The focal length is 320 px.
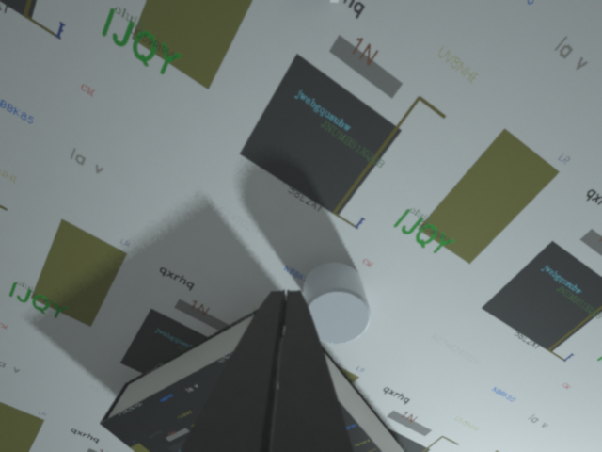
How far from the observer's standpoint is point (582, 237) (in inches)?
7.11

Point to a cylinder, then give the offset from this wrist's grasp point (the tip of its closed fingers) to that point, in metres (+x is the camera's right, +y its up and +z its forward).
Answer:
(337, 302), offset (0.025, -0.010, 0.035)

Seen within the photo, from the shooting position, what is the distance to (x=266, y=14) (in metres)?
0.144

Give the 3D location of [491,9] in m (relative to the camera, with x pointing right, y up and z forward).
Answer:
(0.085, 0.096, 0.141)

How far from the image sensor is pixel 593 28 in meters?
0.143

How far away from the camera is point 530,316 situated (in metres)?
0.201

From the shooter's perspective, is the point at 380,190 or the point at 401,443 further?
the point at 401,443

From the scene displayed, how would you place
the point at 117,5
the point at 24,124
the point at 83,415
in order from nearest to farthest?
the point at 117,5, the point at 24,124, the point at 83,415

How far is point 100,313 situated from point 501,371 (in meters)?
0.273

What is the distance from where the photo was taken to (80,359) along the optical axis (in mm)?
224

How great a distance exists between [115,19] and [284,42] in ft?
0.257

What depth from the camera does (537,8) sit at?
0.462 feet

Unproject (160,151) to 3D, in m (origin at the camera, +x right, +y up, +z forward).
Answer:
(-0.074, 0.040, 0.168)

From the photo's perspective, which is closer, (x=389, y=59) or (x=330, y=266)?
(x=389, y=59)

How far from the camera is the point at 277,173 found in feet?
0.561

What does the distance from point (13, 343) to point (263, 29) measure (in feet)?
0.852

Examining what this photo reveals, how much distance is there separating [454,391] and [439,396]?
0.011 m

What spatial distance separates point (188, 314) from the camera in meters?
0.207
